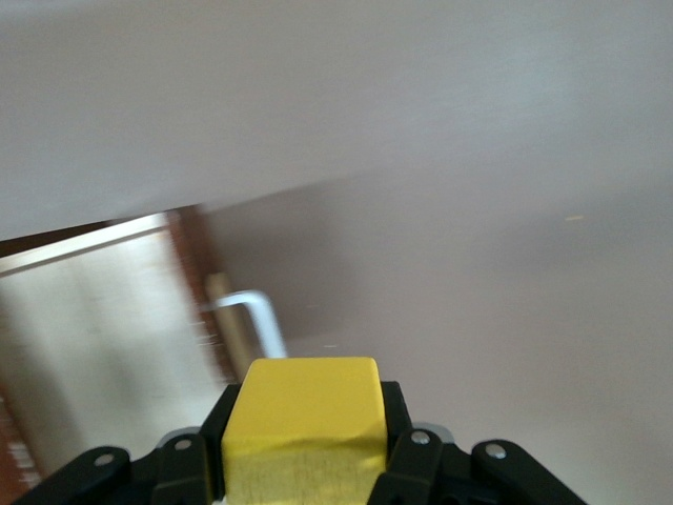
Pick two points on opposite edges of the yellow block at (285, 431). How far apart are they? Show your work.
Real span ≈ 4.8 cm
Edges: (225, 431), (386, 431)
Apparent span = 386 − 225 = 161 px
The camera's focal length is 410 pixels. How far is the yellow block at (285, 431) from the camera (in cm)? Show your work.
Distance from the camera = focal length × real span / apparent span = 410 × 4.8 / 161 = 12.2 cm
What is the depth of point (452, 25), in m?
0.426
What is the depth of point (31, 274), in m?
0.331
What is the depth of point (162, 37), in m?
0.437
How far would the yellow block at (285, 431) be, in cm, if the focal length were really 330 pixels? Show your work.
Distance from the camera = focal length × real span / apparent span = 330 × 4.8 / 161 = 9.8 cm
